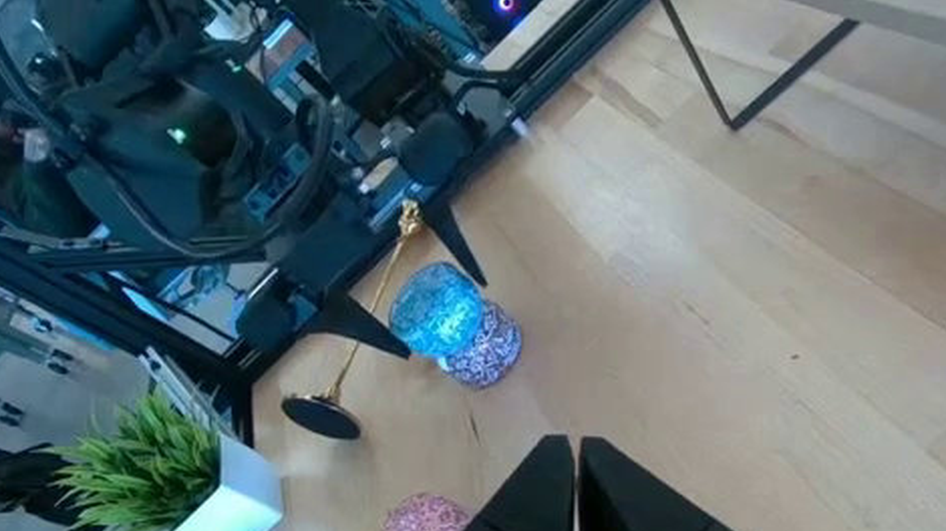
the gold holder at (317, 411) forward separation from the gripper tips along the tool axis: 0.371 metres
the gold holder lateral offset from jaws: 0.170 metres to the left
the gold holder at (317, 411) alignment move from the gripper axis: 0.170 metres to the left, 0.168 metres down
